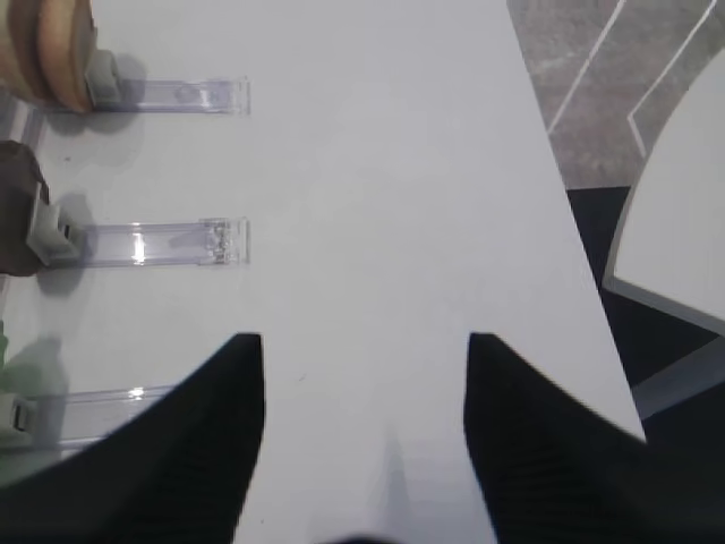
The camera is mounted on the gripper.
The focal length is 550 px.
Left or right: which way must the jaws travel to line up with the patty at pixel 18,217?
Left.

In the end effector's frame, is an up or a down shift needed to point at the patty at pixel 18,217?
Down.

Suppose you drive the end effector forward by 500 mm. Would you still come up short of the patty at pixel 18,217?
No.

